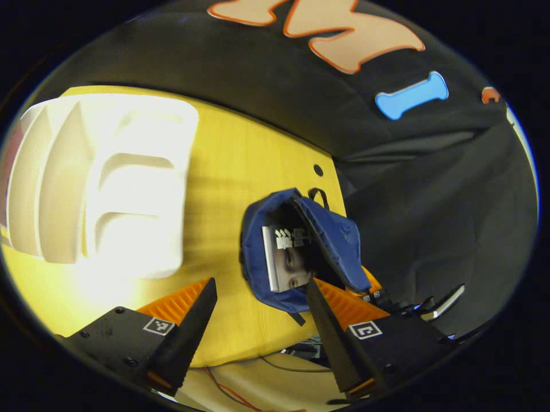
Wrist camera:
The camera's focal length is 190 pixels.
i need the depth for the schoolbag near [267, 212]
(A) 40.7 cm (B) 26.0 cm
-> A
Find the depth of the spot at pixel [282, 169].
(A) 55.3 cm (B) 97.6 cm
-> A
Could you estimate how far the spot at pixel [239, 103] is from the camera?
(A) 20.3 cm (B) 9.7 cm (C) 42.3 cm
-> C
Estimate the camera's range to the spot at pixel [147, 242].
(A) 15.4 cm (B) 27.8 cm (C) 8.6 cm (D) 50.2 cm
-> A
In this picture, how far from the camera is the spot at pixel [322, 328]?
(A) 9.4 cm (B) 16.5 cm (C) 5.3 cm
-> A
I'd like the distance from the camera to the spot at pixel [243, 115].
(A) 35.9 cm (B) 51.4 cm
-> B
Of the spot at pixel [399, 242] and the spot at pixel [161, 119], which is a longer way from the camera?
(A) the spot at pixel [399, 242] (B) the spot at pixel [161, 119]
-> A
